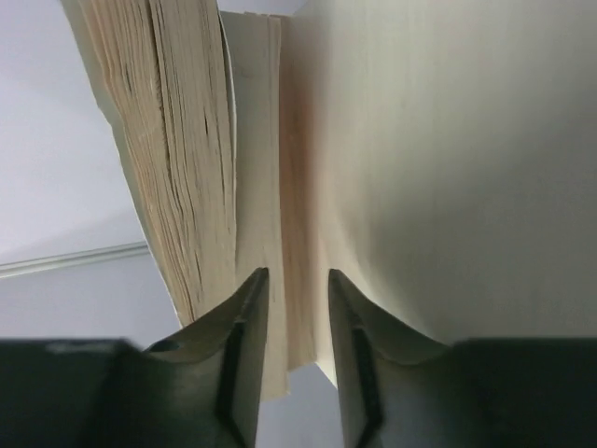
Depth estimate for the spot at 388,162, please.
a) 24.4 in b) 4.7 in c) 14.1 in d) 8.1 in
=> b
How much deeper does the spot at 146,333 sit in the image than the spot at 250,348?
a) 20.1 in b) 57.9 in c) 34.1 in d) 11.8 in
=> c
What distance separates the spot at 381,152 from the spot at 264,40?
a) 4.9 in b) 2.6 in
=> b
what is distance of the spot at 381,152 to the camera
a) 4.8 in b) 10.2 in c) 2.3 in
=> a
The spot at 544,131 vs the spot at 264,40, which is nearer the lens?
a) the spot at 264,40 b) the spot at 544,131
=> b
